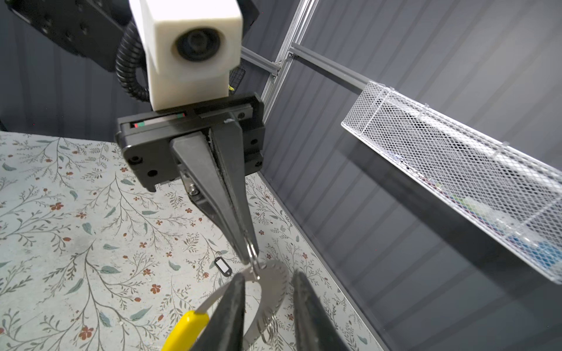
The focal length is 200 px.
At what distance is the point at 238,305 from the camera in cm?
7.3

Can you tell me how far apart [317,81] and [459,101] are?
0.394 metres

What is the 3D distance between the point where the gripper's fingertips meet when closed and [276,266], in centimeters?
2.2

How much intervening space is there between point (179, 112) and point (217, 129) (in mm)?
32

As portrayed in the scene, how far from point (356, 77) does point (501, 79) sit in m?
0.281

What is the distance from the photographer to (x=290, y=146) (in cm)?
77.4

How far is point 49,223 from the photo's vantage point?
0.363 m

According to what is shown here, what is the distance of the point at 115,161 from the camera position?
1.803ft

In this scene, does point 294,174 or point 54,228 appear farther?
point 294,174

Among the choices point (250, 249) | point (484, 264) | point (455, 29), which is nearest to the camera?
point (250, 249)

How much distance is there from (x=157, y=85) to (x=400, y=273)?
60.5 centimetres

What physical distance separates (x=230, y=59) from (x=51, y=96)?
719 millimetres

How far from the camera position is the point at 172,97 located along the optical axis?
131mm

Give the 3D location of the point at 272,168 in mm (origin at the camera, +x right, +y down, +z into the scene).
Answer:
(8, -11, 850)

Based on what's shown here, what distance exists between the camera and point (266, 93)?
833mm

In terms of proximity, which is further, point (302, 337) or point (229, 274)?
point (229, 274)

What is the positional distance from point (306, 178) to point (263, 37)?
501mm

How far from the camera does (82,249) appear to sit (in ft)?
1.167

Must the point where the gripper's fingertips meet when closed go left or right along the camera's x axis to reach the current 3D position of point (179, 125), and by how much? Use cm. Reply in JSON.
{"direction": "left", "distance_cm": 5.8}

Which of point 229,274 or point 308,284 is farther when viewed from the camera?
point 229,274

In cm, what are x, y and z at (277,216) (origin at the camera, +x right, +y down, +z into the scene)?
(2.3, 14.6, 67.9)

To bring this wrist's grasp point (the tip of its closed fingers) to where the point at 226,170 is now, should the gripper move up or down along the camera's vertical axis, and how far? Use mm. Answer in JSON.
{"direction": "up", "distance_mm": 51}

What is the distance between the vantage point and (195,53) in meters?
0.083

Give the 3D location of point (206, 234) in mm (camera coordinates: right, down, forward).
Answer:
(-163, 150, 497)

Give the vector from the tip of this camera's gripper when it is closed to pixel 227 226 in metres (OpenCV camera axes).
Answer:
(-0.025, -0.020, 0.023)

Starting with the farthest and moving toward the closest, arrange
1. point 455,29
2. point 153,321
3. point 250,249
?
point 455,29 → point 153,321 → point 250,249

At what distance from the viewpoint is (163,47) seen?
0.235 ft
